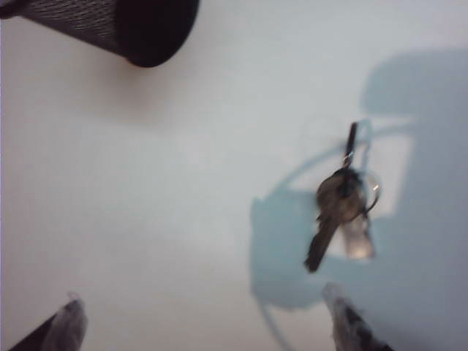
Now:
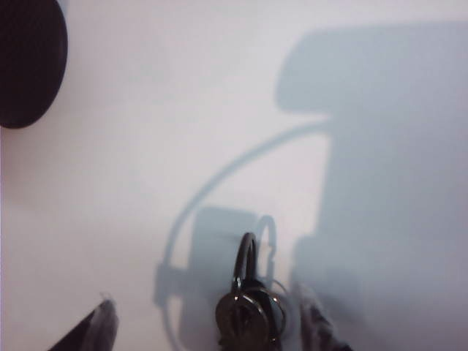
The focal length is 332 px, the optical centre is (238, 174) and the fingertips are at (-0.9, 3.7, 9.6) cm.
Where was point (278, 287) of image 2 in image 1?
[372, 174]
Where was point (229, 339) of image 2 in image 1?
[330, 211]
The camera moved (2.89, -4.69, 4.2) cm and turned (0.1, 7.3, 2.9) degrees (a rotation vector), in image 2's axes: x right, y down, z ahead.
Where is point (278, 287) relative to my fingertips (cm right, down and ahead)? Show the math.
Same point in image 1: (372, 174)
Lens distortion: small
Corrected for the turn = (372, 174) rotated by (-0.1, -7.3, -2.9) degrees = (325, 169)
Disparity in y = 169 − 287 = -118 px
Pixels from centre = 169 − 174 = -5 px
Depth = (focal length × move down − pixels from centre × move ahead) ÷ disparity = (332 × (-4.69) − (-5) × 4.2) ÷ (-118) = (-1557.08 − (-21)) ÷ (-118) = -1536.08 ÷ (-118) = 13.0 cm
Right of the camera = (x − centre x) × depth ÷ focal length = (278 − 238) × 13.0 ÷ 332 = 1.6 cm
Down from the camera = (y − centre y) × depth ÷ focal length = (287 − 174) × 13.0 ÷ 332 = 4.4 cm
Offset = (right, down, depth) − fingertips = (1.6, 4.4, 13.0) − (-0.9, 3.7, 9.6) = (2.5, 0.7, 3.4) cm
Would the fingertips close on that exact spot? no
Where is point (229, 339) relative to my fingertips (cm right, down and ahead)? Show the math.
Same point in image 1: (330, 211)
Lens distortion: small
Corrected for the turn = (330, 211) rotated by (-0.1, -7.3, -2.9) degrees = (288, 207)
Disparity in y = 207 − 339 = -132 px
Pixels from centre = 207 − 174 = 33 px
Depth = (focal length × move down − pixels from centre × move ahead) ÷ disparity = (332 × (-4.69) − 33 × 4.2) ÷ (-132) = (-1557.08 − 138.6) ÷ (-132) = -1695.68 ÷ (-132) = 12.8 cm
Right of the camera = (x − centre x) × depth ÷ focal length = (229 − 238) × 12.8 ÷ 332 = -0.3 cm
Down from the camera = (y − centre y) × depth ÷ focal length = (339 − 174) × 12.8 ÷ 332 = 6.4 cm
Offset = (right, down, depth) − fingertips = (-0.3, 6.4, 12.8) − (-0.9, 3.7, 9.6) = (0.6, 2.7, 3.2) cm
Would the fingertips close on that exact spot? no
